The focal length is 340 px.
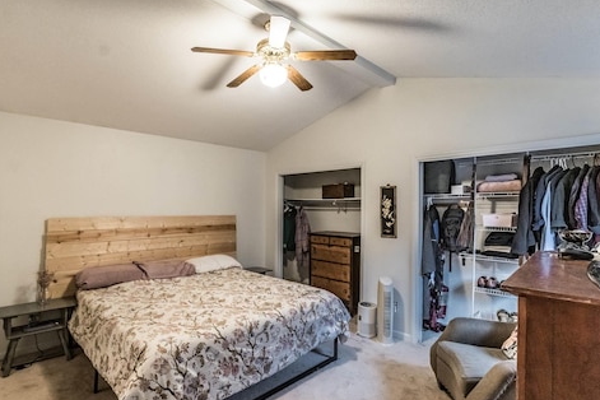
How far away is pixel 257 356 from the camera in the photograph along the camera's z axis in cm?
239

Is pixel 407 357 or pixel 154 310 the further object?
pixel 407 357

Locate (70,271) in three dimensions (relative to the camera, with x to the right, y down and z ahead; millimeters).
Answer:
(-2364, 741, 3246)

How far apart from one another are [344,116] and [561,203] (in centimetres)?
233

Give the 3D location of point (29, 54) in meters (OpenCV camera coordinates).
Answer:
(-2.01, -1.08, 2.35)

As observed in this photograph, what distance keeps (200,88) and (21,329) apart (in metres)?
2.76

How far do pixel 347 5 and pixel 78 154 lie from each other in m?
3.05

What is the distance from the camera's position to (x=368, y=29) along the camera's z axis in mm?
2425

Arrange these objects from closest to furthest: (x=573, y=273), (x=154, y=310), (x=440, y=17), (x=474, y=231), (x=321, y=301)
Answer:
(x=573, y=273), (x=440, y=17), (x=154, y=310), (x=321, y=301), (x=474, y=231)

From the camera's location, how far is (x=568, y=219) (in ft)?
9.66

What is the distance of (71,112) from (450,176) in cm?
398

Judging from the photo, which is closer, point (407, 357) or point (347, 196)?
point (407, 357)

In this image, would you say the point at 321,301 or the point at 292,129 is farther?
the point at 292,129

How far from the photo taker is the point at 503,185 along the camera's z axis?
3.44m

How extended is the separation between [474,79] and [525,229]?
1.45 metres

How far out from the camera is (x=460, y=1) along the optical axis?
6.16 ft

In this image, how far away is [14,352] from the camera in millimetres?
2691

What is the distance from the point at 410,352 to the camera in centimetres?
348

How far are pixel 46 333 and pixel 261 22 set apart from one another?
11.4ft

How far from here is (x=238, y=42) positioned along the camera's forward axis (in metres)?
2.64

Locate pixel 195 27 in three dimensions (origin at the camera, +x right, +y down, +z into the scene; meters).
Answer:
(-0.76, -1.24, 2.39)

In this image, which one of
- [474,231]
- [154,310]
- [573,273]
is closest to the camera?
[573,273]

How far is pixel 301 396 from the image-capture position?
2.58 metres
